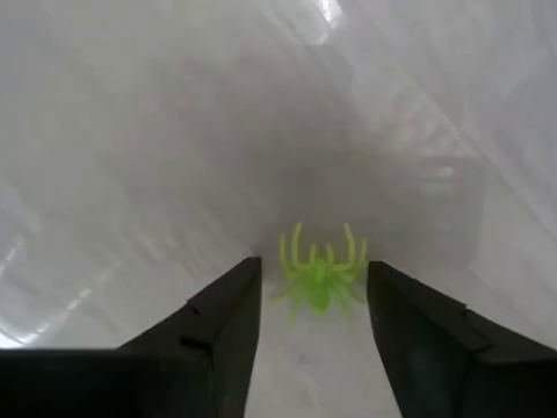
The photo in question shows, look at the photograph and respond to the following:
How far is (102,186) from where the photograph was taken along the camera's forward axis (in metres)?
0.10

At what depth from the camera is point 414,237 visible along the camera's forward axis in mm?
102

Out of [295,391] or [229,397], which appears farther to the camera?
[295,391]

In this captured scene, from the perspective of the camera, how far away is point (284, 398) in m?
0.12

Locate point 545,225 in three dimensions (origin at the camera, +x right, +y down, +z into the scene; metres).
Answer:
(0.072, 0.005, 0.099)

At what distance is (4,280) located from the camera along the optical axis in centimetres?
11.1

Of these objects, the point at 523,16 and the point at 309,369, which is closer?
the point at 523,16

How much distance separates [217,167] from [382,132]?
0.142 ft

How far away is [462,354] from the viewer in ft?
0.19

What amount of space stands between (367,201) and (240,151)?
36 millimetres

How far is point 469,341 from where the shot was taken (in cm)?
6.0

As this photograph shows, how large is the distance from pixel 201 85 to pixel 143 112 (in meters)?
0.02

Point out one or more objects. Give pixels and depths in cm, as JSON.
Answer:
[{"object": "light green spider", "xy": [317, 279], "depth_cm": 10.8}]

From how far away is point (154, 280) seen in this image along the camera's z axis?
10.8cm

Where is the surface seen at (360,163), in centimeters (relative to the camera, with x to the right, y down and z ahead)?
(2.1, -1.2, 9.7)

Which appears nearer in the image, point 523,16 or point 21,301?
point 523,16

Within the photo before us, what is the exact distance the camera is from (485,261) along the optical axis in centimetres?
10.2

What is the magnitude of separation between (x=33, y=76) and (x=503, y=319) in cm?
14.3
